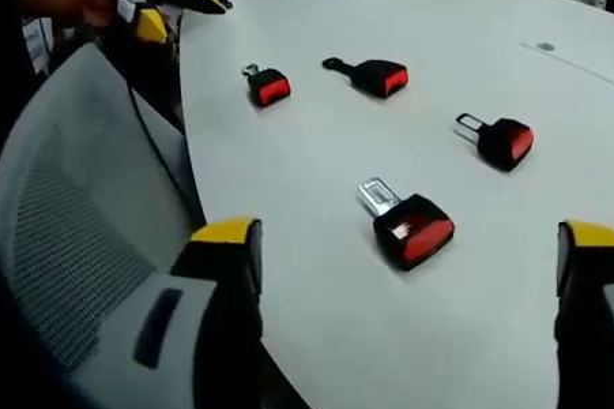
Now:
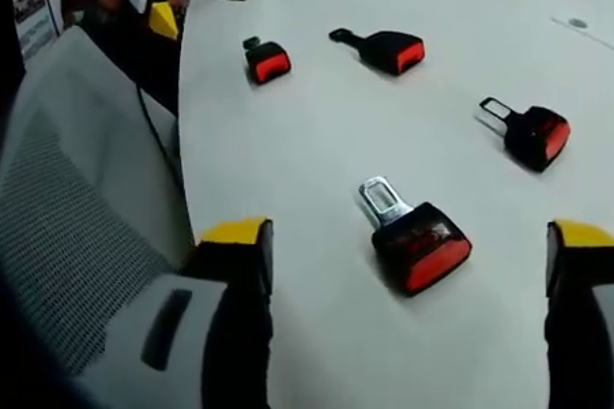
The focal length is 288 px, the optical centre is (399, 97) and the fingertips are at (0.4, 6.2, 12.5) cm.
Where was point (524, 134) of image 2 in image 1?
[494, 141]
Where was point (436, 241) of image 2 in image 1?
[425, 221]
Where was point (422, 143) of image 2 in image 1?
[409, 152]
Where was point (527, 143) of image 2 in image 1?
[496, 148]
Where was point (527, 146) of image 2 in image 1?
[496, 150]
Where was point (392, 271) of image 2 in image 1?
[390, 250]
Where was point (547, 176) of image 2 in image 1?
[516, 174]
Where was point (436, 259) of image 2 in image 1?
[427, 238]
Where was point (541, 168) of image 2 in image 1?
[509, 168]
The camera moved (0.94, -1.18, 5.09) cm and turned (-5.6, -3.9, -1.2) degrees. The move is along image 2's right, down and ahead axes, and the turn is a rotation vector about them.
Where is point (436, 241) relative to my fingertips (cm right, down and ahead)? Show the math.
Same point in image 1: (425, 221)
Lens distortion: too large to triangulate
Depth by eye ≈ 15.1 cm
Right of the camera ≈ 2.1 cm
Down from the camera ≈ 8.4 cm
From the fingertips = (right, down, depth) − fingertips = (2.1, 8.4, 15.1) − (0.4, 6.2, 12.5) = (1.7, 2.2, 2.6) cm
Between the fingers? no
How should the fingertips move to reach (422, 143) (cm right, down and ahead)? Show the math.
Same point in image 1: (409, 152)
Lens distortion: small
Corrected for the turn = (409, 152) rotated by (5.6, 3.9, 1.2) degrees = (428, 124)
Shift in y = 124 − 143 = -19 px
Pixels from centre = 124 − 97 = 27 px
Depth = (focal length × move down − pixels from centre × move ahead) / shift = (288 × (-1.18) − 27 × 5.09) / (-19) = (-339.84 − 137.43) / (-19) = -477.27 / (-19) = 25.1 cm
Right of the camera = (x − centre x) × depth / focal length = (422 − 399) × 25.1 / 288 = 2.0 cm
Down from the camera = (y − centre y) × depth / focal length = (143 − 97) × 25.1 / 288 = 4.0 cm
From the fingertips = (right, down, depth) − fingertips = (2.0, 4.0, 25.1) − (0.4, 6.2, 12.5) = (1.6, -2.2, 12.6) cm
Between the fingers? no
